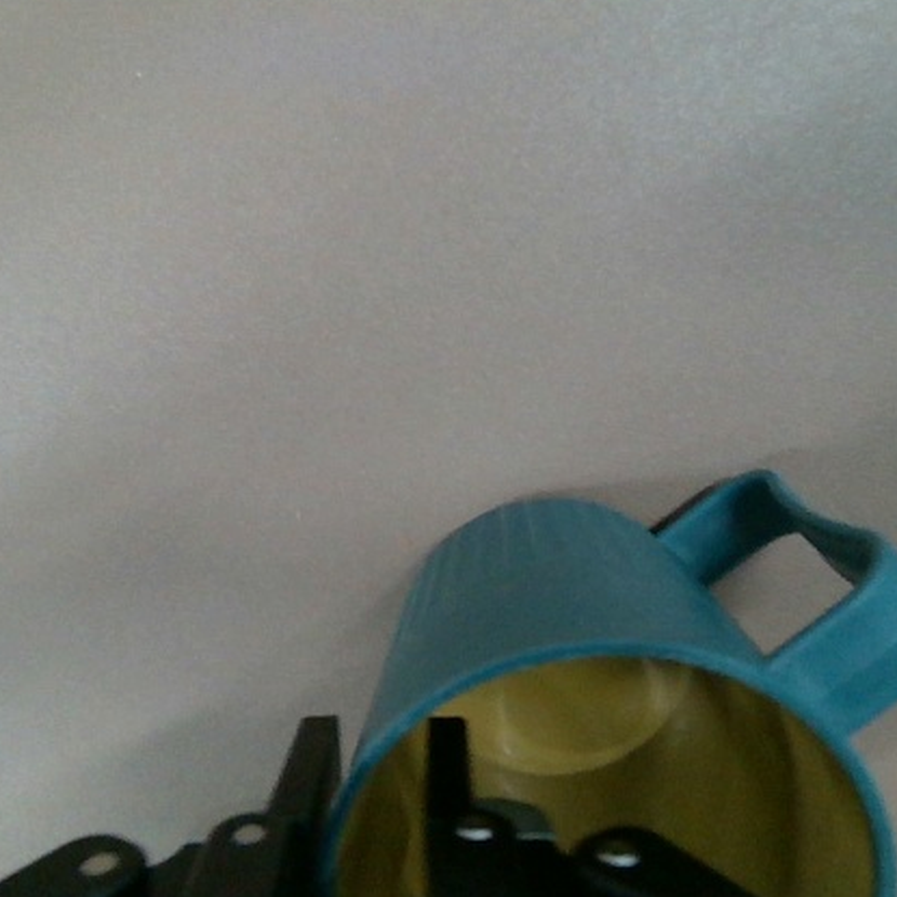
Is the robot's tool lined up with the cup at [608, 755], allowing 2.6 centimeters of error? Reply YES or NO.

NO

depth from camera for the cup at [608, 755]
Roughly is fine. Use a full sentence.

In camera coordinates, the cup at [608, 755] has a depth of 19 centimeters.

